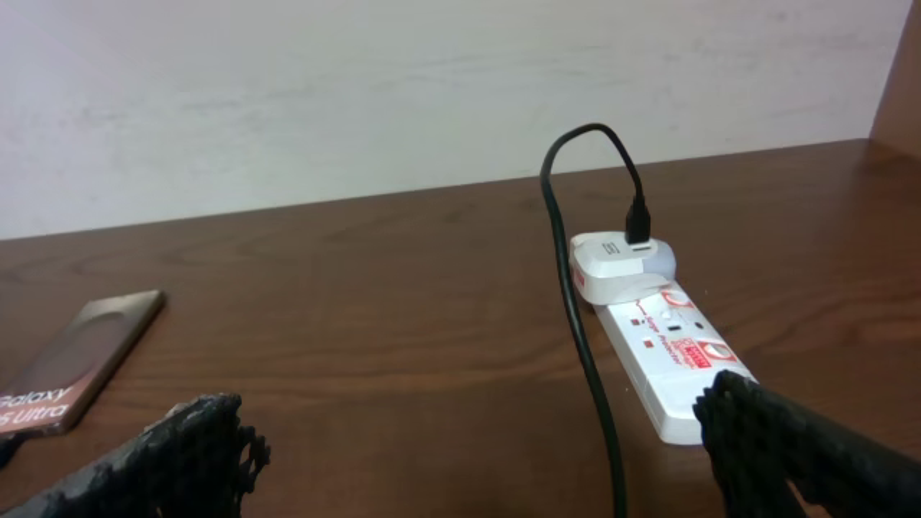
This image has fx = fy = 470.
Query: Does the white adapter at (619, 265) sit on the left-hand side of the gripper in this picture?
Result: no
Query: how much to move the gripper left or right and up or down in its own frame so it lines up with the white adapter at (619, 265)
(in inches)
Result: right 4.5 / down 2.8
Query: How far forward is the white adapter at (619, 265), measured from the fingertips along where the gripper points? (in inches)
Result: 8.9
